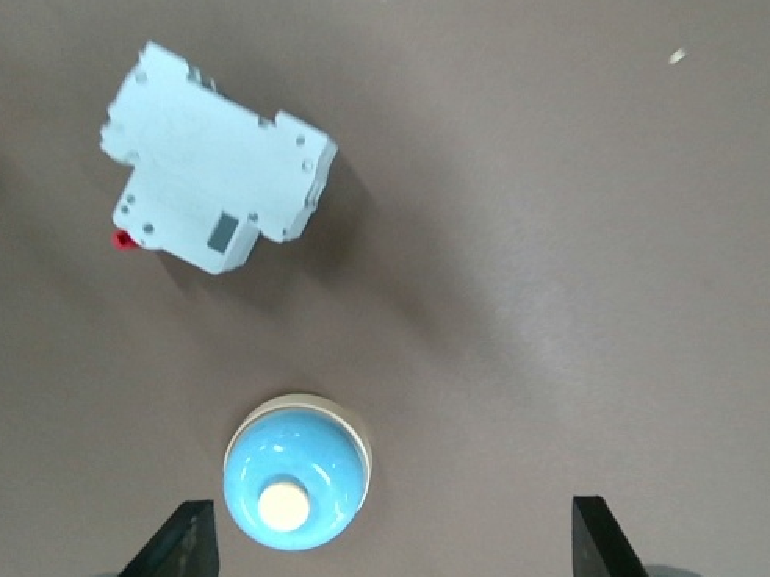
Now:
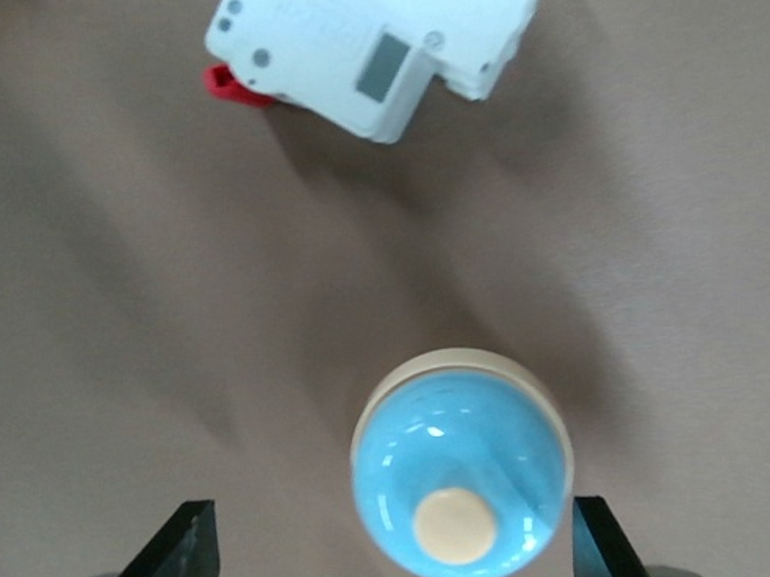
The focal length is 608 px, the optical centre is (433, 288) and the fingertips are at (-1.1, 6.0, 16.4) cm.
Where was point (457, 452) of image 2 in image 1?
[288, 461]
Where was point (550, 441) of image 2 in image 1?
[352, 451]
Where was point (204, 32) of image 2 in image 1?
[111, 213]
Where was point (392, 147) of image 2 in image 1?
[240, 269]
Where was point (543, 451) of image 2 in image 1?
[347, 457]
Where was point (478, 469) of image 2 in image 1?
[302, 471]
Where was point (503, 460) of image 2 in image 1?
[321, 464]
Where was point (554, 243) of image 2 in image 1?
[352, 325]
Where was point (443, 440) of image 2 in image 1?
[279, 454]
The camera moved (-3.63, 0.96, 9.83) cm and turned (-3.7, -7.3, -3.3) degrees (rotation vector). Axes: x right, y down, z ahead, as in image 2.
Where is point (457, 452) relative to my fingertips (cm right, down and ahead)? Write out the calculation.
Match in image 1: (288, 461)
Lens distortion: small
Corrected for the turn = (288, 461) rotated by (3.7, 7.3, 3.3) degrees = (361, 410)
Parallax in x = 361 − 457 = -96 px
Pixels from centre = 361 − 433 = -72 px
Depth = (focal length × move right − pixels from centre × move ahead) ÷ parallax = (608 × (-3.63) − (-72) × 9.83) ÷ (-96) = (-2207.04 − (-707.76)) ÷ (-96) = -1499.28 ÷ (-96) = 15.6 cm
Right of the camera = (x − centre x) × depth ÷ focal length = (457 − 433) × 15.6 ÷ 608 = 0.6 cm
Down from the camera = (y − centre y) × depth ÷ focal length = (452 − 288) × 15.6 ÷ 608 = 4.2 cm
From the fingertips = (right, down, depth) − fingertips = (0.6, 4.2, 15.6) − (-1.1, 6.0, 16.4) = (1.7, -1.8, -0.8) cm
Would the fingertips close on that exact spot? no
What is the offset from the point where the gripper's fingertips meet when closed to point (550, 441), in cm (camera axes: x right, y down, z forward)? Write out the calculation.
Match in image 1: (352, 451)
Lens distortion: small
Corrected for the turn = (352, 451) rotated by (3.7, 7.3, 3.3) degrees = (423, 406)
Parallax in x = 423 − 550 = -127 px
Pixels from centre = 423 − 433 = -10 px
Depth = (focal length × move right − pixels from centre × move ahead) ÷ parallax = (608 × (-3.63) − (-10) × 9.83) ÷ (-127) = (-2207.04 − (-98.3)) ÷ (-127) = -2108.74 ÷ (-127) = 16.6 cm
Right of the camera = (x − centre x) × depth ÷ focal length = (550 − 433) × 16.6 ÷ 608 = 3.2 cm
Down from the camera = (y − centre y) × depth ÷ focal length = (441 − 288) × 16.6 ÷ 608 = 4.2 cm
From the fingertips = (right, down, depth) − fingertips = (3.2, 4.2, 16.6) − (-1.1, 6.0, 16.4) = (4.3, -1.8, 0.2) cm
Would the fingertips close on that exact spot? maybe
